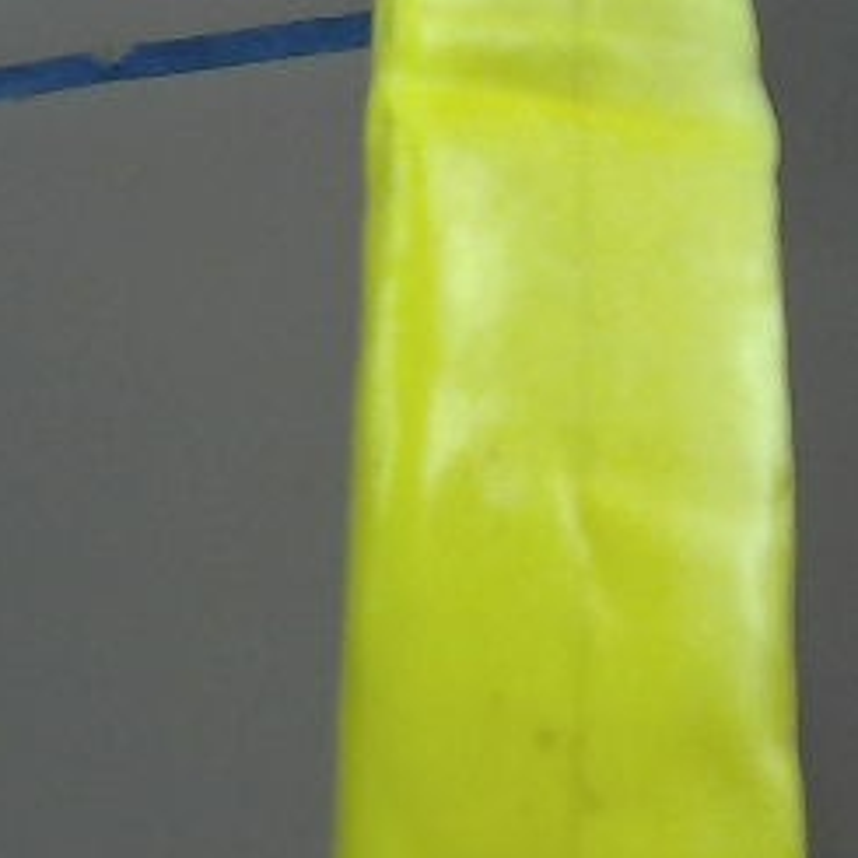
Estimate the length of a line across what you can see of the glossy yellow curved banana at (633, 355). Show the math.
Real size ≈ 3.4 cm
Opposite edges: (362, 355), (782, 355)
Size in pixels = 782 − 362 = 420 px
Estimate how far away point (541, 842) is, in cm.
11.7
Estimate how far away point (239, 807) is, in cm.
43.2
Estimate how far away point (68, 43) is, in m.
0.474
